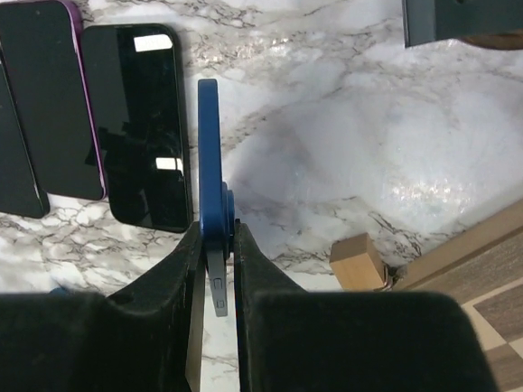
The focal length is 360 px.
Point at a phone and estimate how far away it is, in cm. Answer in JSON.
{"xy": [38, 31], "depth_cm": 24.1}
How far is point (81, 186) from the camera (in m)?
0.283
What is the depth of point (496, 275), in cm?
18.7
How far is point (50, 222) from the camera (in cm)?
32.4
